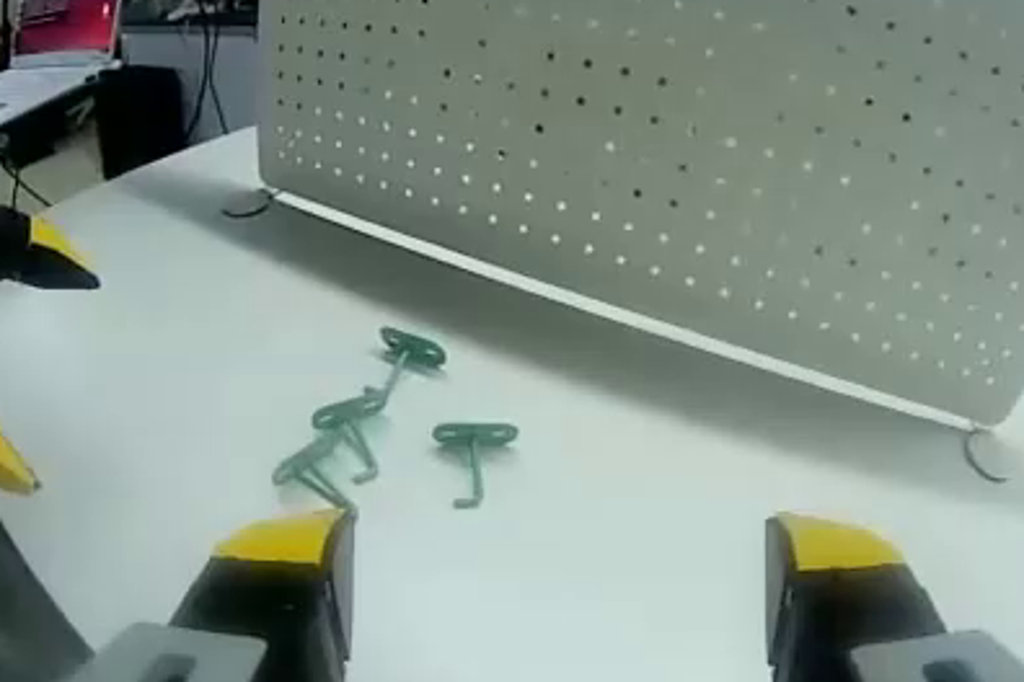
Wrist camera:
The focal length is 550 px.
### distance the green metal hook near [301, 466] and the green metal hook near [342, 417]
3.7 centimetres

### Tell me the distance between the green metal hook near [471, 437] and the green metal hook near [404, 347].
8.1 centimetres

